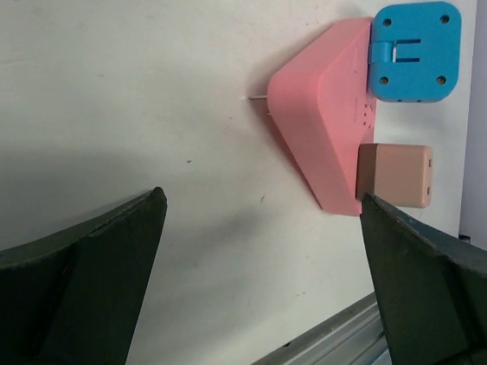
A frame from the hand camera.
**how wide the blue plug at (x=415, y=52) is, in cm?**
5.7 cm

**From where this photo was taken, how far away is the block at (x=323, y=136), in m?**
0.191 m

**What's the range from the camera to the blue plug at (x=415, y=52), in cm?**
22.5 cm

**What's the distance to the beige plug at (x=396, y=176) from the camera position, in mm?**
220 mm

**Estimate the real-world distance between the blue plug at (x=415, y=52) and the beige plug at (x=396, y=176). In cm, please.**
8.5 cm

